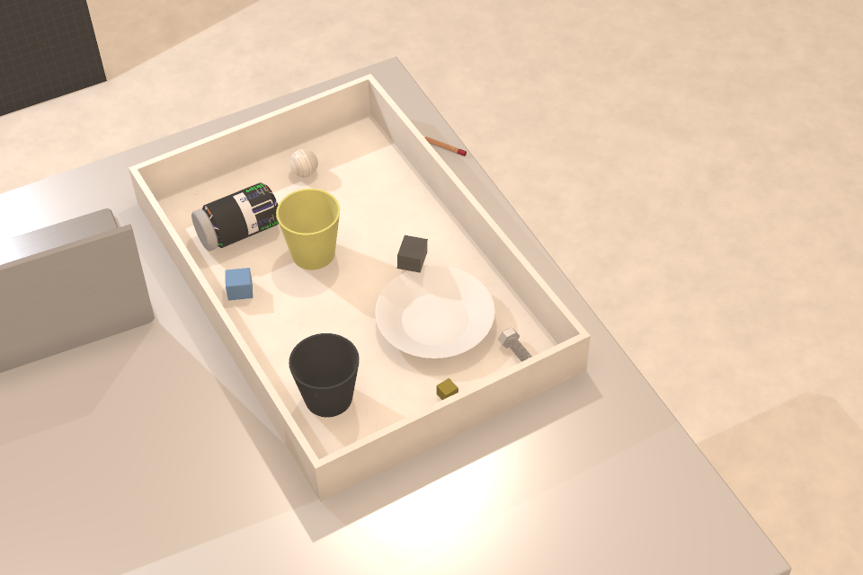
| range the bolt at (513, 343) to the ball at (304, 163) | 0.4 m |
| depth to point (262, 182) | 2.1 m |
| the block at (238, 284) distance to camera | 1.9 m |
